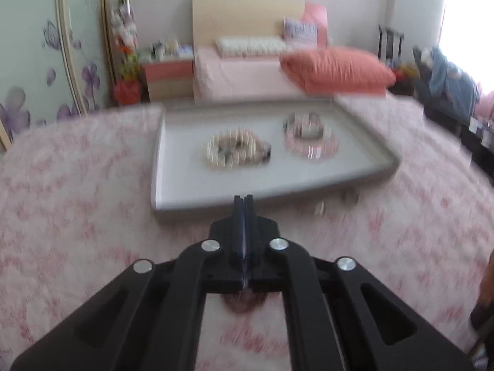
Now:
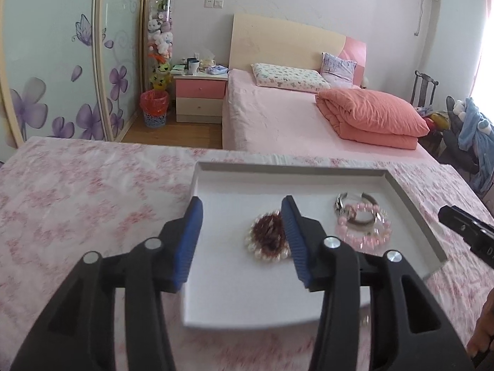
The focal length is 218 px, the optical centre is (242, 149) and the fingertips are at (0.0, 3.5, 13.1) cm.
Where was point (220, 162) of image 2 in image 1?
[183, 107]
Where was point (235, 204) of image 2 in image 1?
[197, 134]
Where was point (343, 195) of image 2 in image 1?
[290, 118]
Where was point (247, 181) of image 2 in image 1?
[206, 116]
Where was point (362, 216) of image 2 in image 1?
[308, 132]
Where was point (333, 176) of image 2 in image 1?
[282, 106]
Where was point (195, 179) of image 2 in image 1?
[162, 120]
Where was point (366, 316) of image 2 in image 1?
[318, 208]
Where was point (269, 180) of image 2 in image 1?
[225, 114]
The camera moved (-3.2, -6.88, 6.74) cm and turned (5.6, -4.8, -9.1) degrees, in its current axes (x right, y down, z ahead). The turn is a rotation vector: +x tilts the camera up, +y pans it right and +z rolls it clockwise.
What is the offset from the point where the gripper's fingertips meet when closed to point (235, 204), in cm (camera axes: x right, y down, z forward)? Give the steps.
Match in image 1: (197, 134)
Lens distortion: small
Without the rotation = (197, 134) rotated by (-5.6, 4.8, 9.1) degrees = (217, 150)
Shift in y = 150 − 204 = -54 px
Pixels from centre = 150 − 149 = 1 px
Depth = (focal length × move down − pixels from centre × move ahead) ÷ shift = (218 × (-6.88) − 1 × 6.74) ÷ (-54) = (-1499.84 − 6.74) ÷ (-54) = -1506.58 ÷ (-54) = 27.9 cm
Right of the camera ≈ -0.9 cm
Down from the camera ≈ 7.3 cm
From the fingertips = (right, down, depth) − fingertips = (-0.9, 7.3, 27.9) − (0.0, 3.5, 13.1) = (-0.9, 3.8, 14.8) cm
Between the fingers? no
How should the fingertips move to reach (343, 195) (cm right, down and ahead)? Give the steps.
Match in image 1: (290, 118)
Lens distortion: too large to triangulate
Estimated depth ≈ 29.5 cm
Right of the camera ≈ 15.1 cm
Down from the camera ≈ 6.9 cm
From the fingertips = (right, down, depth) − fingertips = (15.1, 6.9, 29.5) − (0.0, 3.5, 13.1) = (15.1, 3.4, 16.4) cm
Between the fingers? no
